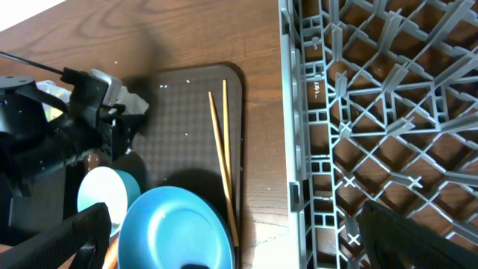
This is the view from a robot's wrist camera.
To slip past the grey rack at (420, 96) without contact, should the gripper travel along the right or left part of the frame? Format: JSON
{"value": "left"}
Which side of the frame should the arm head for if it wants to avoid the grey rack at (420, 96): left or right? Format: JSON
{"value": "left"}
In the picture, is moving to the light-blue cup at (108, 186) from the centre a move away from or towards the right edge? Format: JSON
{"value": "away from"}
